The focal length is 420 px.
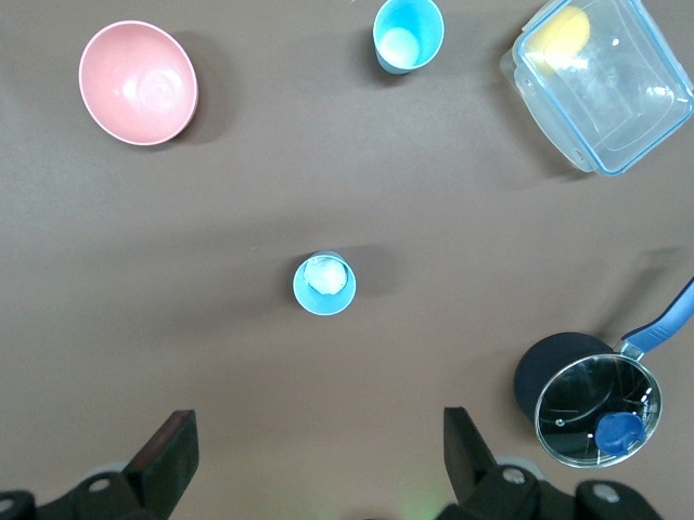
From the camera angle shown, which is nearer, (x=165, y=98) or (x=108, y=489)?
(x=108, y=489)

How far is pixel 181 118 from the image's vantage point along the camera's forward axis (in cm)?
52.0

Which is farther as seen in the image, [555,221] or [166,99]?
[555,221]

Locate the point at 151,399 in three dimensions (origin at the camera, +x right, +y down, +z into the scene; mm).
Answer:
(-298, 207, 626)

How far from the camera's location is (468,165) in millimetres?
557

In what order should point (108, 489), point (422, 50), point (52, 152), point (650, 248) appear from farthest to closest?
point (650, 248)
point (52, 152)
point (422, 50)
point (108, 489)

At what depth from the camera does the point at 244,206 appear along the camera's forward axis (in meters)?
0.565

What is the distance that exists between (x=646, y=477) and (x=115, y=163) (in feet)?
3.055

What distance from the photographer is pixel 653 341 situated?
539mm

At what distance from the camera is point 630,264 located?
1.944ft

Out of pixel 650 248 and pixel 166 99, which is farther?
pixel 650 248

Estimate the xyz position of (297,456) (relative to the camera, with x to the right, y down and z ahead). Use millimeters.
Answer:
(-81, 306, 655)

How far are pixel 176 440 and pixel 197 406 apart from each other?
553mm

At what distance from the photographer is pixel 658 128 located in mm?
496

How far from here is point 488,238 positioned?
1.904 feet

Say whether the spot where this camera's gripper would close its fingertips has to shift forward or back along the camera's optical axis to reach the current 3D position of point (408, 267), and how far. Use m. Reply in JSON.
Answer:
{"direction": "forward", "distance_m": 0.424}

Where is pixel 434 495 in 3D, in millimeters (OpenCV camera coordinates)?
(138, 381, 678)

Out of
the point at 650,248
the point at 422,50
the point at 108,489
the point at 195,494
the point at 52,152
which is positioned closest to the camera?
the point at 108,489

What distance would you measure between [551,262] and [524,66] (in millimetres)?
266

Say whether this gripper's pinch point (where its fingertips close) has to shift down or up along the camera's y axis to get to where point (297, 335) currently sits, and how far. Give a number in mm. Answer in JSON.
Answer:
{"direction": "down", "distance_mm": 47}

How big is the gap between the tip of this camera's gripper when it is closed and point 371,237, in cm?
42.6

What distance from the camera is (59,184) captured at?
55.3cm

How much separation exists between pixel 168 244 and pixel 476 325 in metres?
0.450

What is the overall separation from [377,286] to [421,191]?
145 millimetres

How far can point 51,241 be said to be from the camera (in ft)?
1.867

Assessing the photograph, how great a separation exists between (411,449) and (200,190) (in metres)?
0.500

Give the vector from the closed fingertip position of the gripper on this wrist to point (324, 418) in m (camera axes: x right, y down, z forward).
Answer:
(-0.027, 0.181, 0.477)
